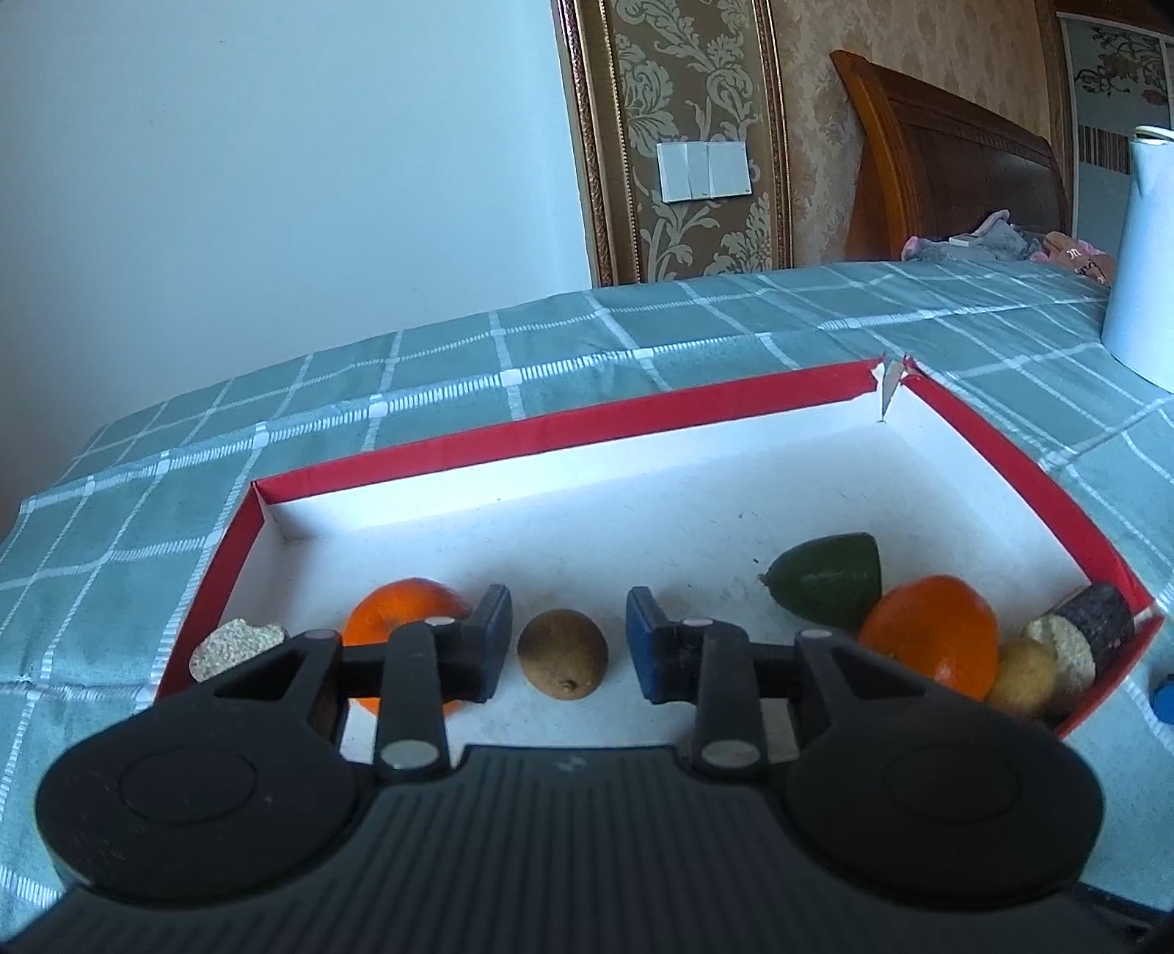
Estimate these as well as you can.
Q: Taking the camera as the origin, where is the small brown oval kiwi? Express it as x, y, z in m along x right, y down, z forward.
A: (-0.002, 0.052, 0.145)
